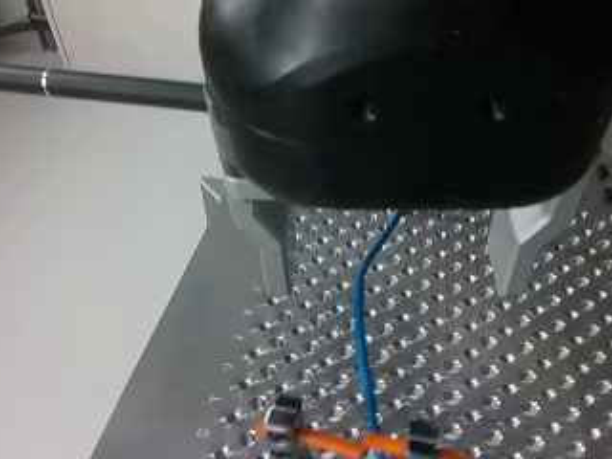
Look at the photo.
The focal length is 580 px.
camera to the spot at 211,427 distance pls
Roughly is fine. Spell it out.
Twelve inches.

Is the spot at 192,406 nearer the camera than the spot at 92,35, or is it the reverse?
The spot at 192,406.

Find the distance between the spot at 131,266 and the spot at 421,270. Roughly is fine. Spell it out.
Forty-six inches.

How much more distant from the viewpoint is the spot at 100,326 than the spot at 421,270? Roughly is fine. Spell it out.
Thirty-six inches.

